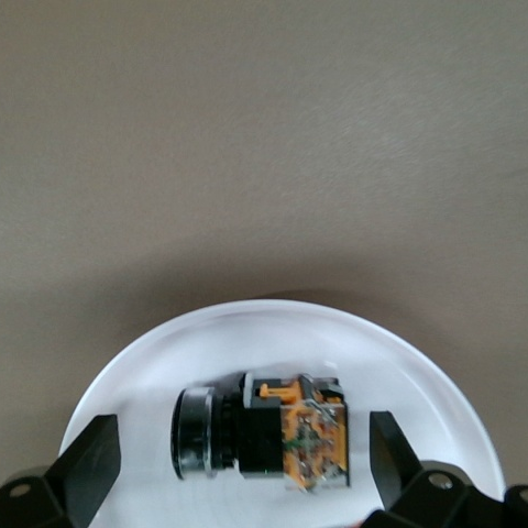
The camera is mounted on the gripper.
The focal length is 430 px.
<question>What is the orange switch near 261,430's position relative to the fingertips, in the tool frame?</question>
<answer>right 0.7 cm, down 0.1 cm, back 0.6 cm</answer>
